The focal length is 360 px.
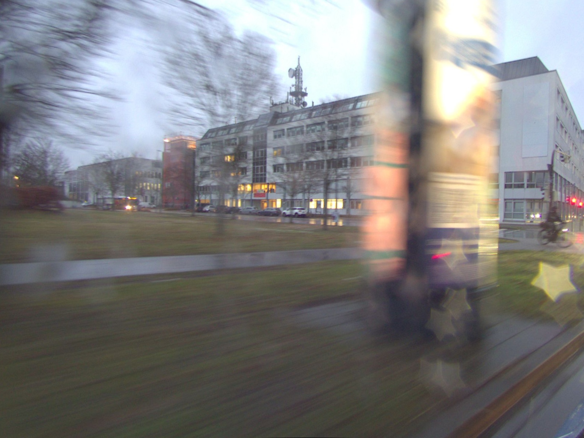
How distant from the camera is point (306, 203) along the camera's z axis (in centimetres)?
7219

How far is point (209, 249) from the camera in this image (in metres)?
10.2

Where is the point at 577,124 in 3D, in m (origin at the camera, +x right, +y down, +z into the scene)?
(51.39, -16.36, 62.65)

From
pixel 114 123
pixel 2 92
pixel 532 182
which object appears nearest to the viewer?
pixel 2 92

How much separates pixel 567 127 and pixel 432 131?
62.2 m

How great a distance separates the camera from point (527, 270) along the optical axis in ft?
25.3

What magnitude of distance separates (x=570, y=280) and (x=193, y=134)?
1263cm

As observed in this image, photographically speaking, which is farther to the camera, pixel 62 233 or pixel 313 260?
pixel 62 233

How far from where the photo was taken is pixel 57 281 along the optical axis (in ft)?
20.1

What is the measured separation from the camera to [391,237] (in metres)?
4.15

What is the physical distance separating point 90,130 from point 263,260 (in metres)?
8.34

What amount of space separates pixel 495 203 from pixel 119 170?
197 ft

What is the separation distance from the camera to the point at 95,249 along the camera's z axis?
9.79m

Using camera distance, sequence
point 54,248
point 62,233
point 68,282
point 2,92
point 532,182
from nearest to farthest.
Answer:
point 2,92 < point 68,282 < point 54,248 < point 62,233 < point 532,182

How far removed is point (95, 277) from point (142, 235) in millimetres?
10290

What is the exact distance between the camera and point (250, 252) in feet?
33.1

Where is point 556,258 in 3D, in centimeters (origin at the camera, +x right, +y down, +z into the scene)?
(730, 105, 969)

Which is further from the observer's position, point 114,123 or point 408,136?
point 114,123

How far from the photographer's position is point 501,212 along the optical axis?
47575mm

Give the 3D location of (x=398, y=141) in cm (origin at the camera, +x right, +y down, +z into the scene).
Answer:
(121, -84, 406)

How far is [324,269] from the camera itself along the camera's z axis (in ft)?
24.1

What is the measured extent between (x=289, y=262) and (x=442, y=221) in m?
5.01

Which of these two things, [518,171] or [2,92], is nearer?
[2,92]
